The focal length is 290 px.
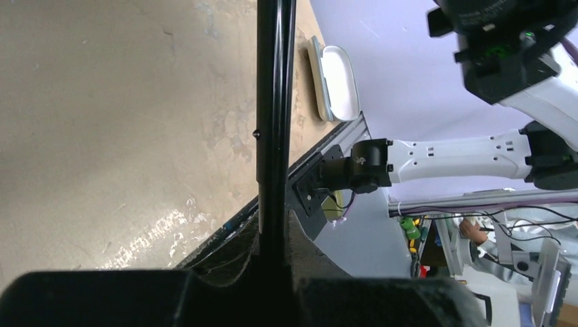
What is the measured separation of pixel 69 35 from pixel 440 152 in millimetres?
494

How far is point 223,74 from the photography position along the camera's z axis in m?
0.442

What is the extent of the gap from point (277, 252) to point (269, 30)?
0.061 metres

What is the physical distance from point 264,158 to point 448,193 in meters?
0.829

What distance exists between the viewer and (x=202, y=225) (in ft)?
1.244

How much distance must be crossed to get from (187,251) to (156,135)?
0.144 metres

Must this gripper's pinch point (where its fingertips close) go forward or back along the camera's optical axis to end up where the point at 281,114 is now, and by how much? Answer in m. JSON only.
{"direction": "back", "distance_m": 0.072}

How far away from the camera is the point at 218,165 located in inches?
16.28

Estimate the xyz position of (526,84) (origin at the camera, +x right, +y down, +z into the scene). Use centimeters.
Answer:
(21.2, -7.2, 26.3)

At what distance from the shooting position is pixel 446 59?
2.150ft

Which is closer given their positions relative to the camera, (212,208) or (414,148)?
(212,208)

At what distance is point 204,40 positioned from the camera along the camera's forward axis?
0.423 m

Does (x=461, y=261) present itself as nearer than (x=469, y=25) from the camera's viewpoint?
No

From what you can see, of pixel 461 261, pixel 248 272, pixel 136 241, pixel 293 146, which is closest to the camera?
pixel 248 272

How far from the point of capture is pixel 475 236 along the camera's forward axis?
1.276 meters

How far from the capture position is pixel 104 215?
0.291 m

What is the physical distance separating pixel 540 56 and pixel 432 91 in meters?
0.480

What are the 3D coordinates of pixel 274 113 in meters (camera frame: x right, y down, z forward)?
(-0.005, -0.013, 0.076)

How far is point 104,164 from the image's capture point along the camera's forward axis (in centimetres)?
29.8

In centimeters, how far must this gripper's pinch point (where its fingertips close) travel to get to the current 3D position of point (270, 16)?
10.0

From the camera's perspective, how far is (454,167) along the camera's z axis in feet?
1.470

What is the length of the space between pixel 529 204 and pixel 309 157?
0.530m

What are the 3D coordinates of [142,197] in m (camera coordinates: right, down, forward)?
(-0.166, 0.037, 0.324)

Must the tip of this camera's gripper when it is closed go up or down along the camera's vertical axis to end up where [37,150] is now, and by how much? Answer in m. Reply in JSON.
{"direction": "up", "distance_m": 0.037}

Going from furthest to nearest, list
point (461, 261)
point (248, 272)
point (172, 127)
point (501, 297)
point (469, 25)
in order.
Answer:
point (501, 297)
point (461, 261)
point (172, 127)
point (469, 25)
point (248, 272)

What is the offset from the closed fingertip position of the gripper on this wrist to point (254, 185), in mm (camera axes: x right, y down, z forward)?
(-53, 8, 316)

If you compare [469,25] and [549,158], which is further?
[549,158]
